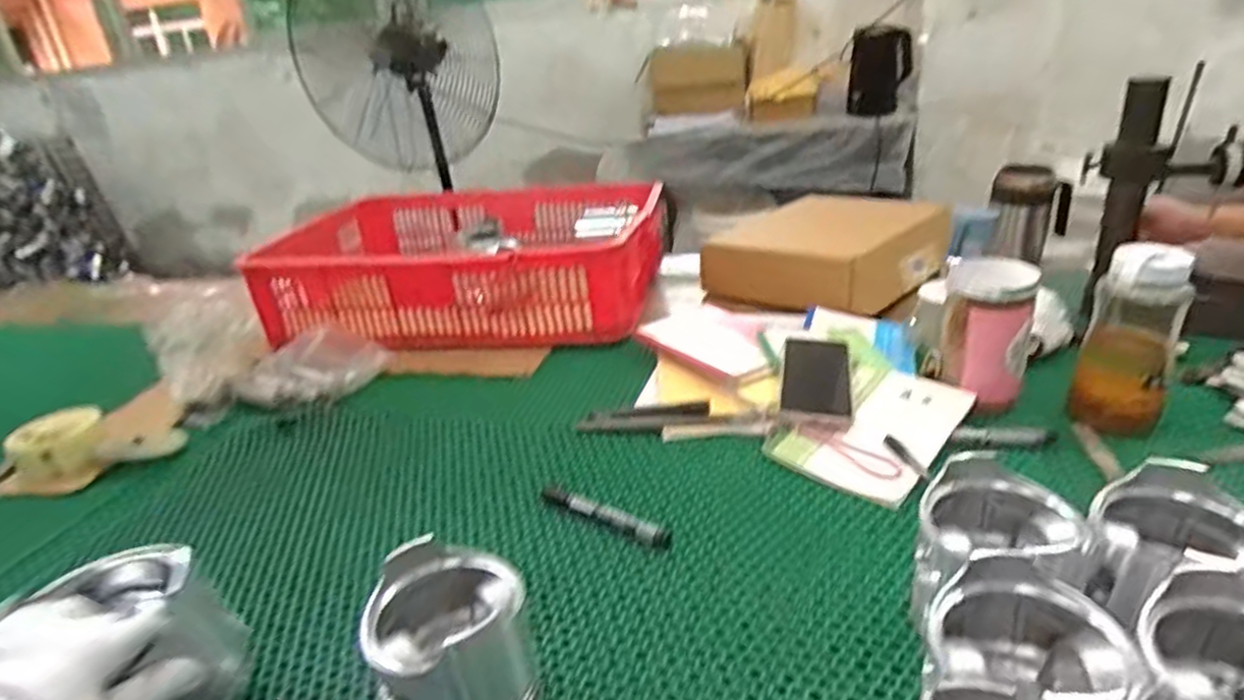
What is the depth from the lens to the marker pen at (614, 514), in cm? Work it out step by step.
Edges: (541, 489), (670, 543)
True size across the line of sight ≈ 12.9 cm
Apparent size = √((670 - 541)² + (543 - 489)²) = 140 px
Focal length ≈ 700 px
Depth = focal length · true size / apparent size = 700 · 12.9 / 140 = 64.5 cm
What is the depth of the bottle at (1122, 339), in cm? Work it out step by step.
Edges: (1159, 243), (1107, 434)
True size across the line of sight ≈ 18.8 cm
Apparent size = √((1159 - 1107)² + (434 - 243)²) = 198 px
Depth = focal length · true size / apparent size = 700 · 18.8 / 198 = 66.5 cm
